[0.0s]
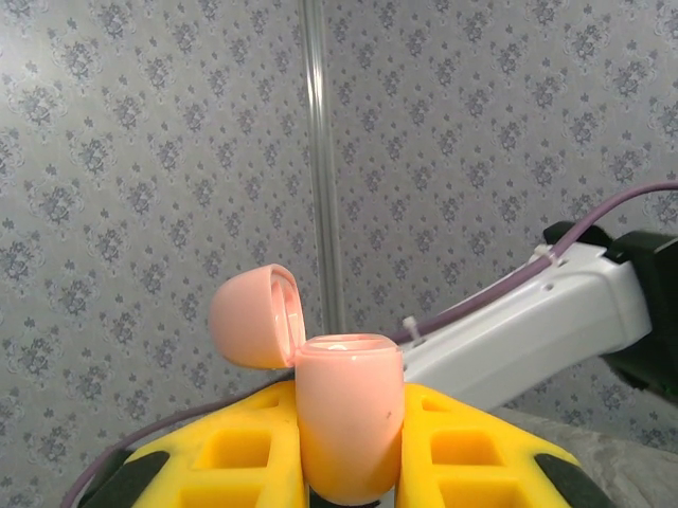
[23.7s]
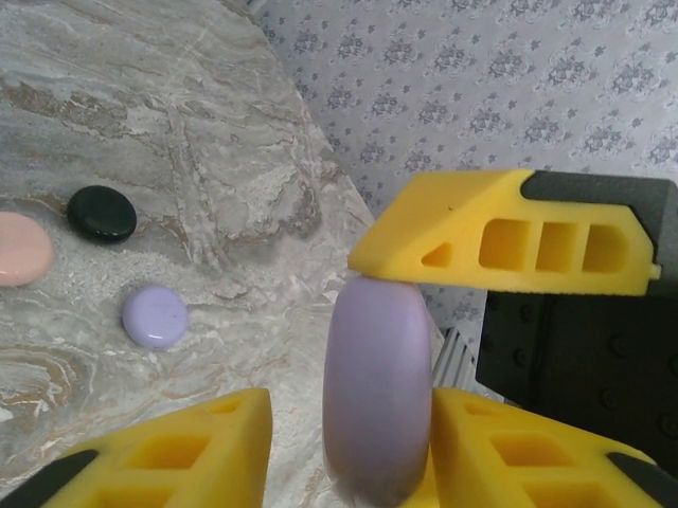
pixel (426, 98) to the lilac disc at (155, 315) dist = 0.567m
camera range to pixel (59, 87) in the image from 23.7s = 0.353m
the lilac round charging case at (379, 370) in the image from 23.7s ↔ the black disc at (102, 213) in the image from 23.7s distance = 0.314m
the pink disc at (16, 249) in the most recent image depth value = 0.259m
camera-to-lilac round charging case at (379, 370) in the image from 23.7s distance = 0.071m
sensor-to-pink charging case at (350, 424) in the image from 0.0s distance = 0.068m
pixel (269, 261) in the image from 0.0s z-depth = 0.880m
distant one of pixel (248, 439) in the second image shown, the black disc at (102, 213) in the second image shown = the black disc at (102, 213) in the second image shown
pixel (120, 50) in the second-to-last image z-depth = 0.614m
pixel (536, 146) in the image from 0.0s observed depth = 0.713m
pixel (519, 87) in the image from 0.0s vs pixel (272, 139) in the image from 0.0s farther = pixel (272, 139) in the image from 0.0s
